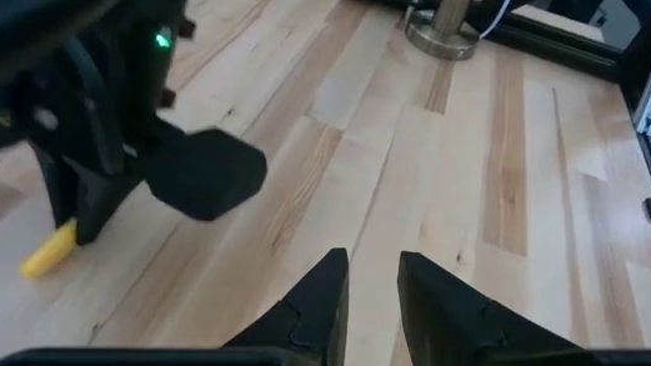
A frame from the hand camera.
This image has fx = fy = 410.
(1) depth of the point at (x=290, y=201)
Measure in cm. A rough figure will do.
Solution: Around 31 cm.
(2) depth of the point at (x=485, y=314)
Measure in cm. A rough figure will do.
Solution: Around 7 cm.
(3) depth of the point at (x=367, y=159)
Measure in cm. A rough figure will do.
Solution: Around 36 cm.
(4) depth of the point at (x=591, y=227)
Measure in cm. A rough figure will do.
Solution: Around 35 cm.
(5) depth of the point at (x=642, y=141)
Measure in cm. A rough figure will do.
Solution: Around 46 cm.
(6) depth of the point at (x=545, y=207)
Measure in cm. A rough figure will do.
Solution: Around 36 cm.
